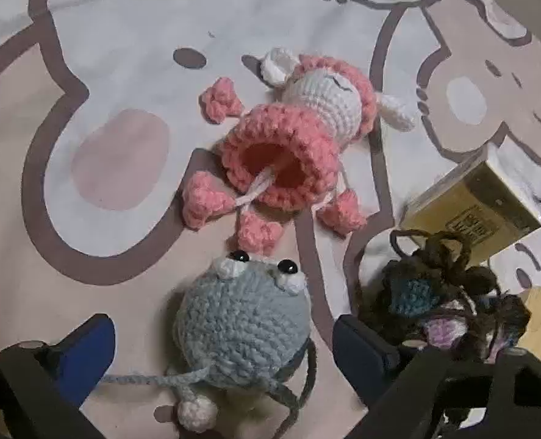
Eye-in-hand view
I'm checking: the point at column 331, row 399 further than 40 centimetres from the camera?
no
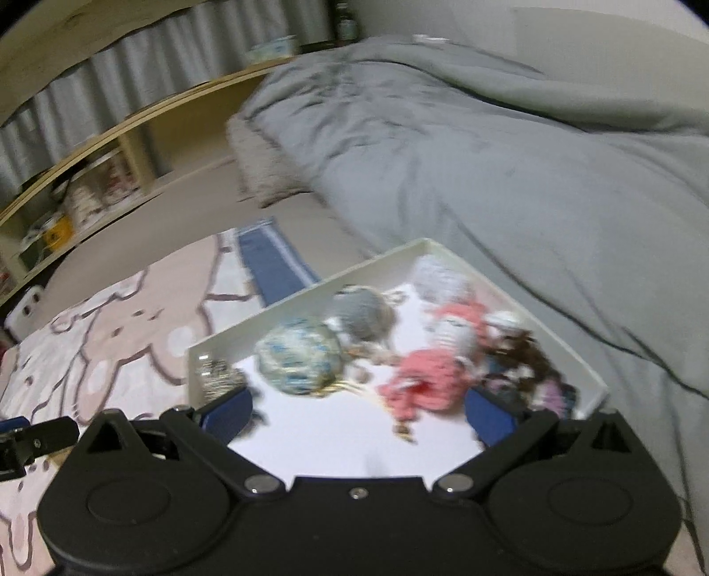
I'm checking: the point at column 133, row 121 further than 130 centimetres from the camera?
no
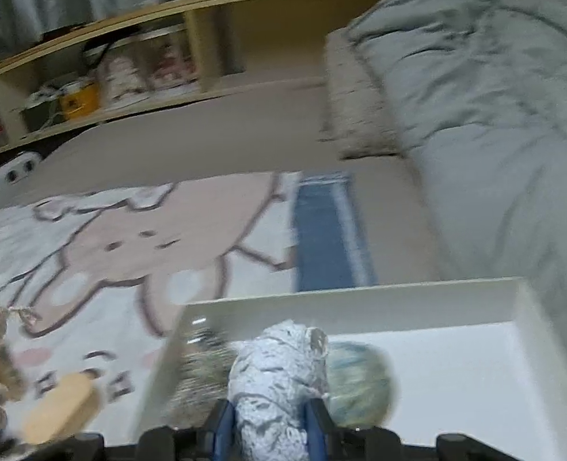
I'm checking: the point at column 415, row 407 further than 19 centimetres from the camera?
yes
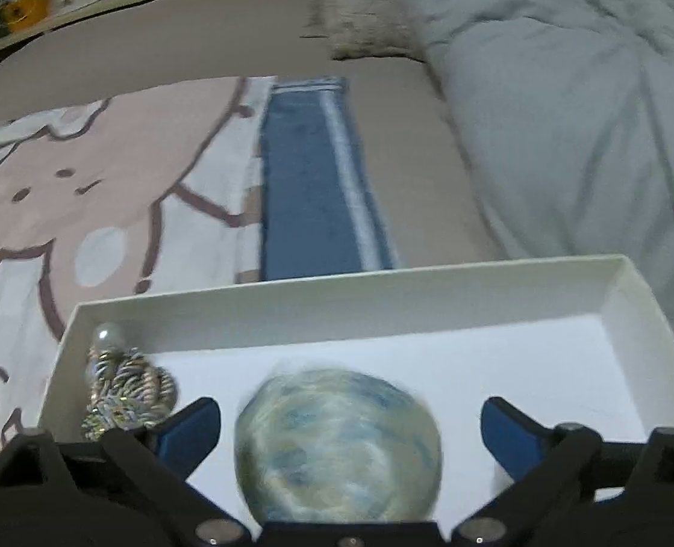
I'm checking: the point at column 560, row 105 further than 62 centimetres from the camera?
no
